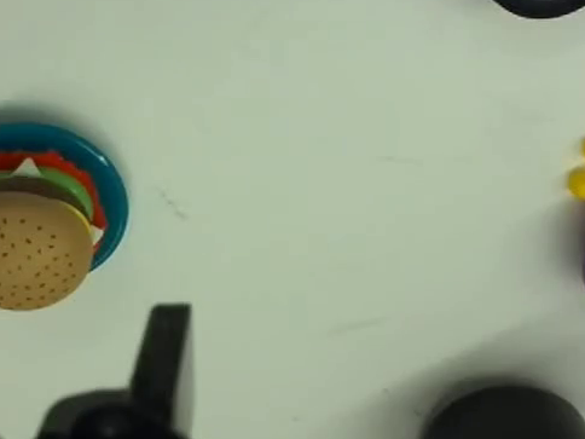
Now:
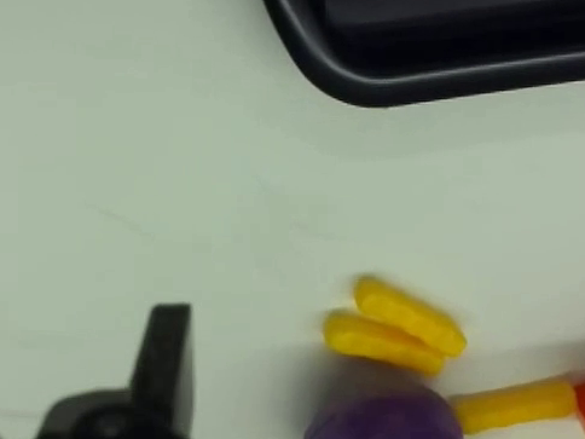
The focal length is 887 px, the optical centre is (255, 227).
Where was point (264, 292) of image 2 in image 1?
[515, 174]
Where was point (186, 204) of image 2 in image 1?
[442, 131]
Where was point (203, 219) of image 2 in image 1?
[457, 137]
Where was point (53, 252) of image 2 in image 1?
[357, 198]
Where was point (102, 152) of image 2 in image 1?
[372, 117]
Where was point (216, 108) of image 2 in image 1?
[444, 55]
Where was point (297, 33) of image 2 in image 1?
out of view
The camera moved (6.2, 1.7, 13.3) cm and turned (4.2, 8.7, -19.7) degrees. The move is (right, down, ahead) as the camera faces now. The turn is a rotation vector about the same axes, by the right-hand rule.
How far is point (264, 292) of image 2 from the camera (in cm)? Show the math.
Same point in image 1: (515, 174)
Lens distortion: small
Corrected for the turn = (515, 174) rotated by (-4.2, -8.7, 19.7) degrees = (368, 304)
Shift in x = 368 - 264 = 104 px
Pixels from centre = 368 - 255 = 113 px
Depth = (focal length * move right - pixels from centre * move ahead) / shift = (887 * 6.2 - 113 * 13.3) / 104 = (5499.4 - 1502.9) / 104 = 3996.5 / 104 = 38.4 cm
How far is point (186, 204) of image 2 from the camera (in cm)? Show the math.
Same point in image 1: (442, 131)
Lens distortion: small
Corrected for the turn = (442, 131) rotated by (-4.2, -8.7, 19.7) degrees = (317, 241)
Shift in x = 317 - 186 = 131 px
Pixels from centre = 317 - 255 = 62 px
Depth = (focal length * move right - pixels from centre * move ahead) / shift = (887 * 6.2 - 62 * 13.3) / 131 = (5499.4 - 824.6) / 131 = 4674.8 / 131 = 35.7 cm
